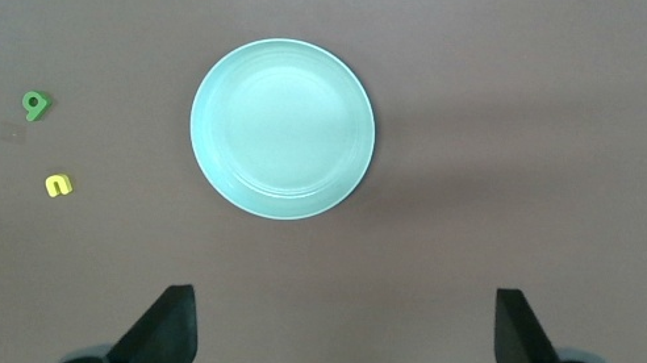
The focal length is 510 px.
Relative to my fingers, the blue plate seen at (283, 126) is on my left.
From the viewpoint of this photo, the blue plate seen at (283, 126) is 56.3 cm away.
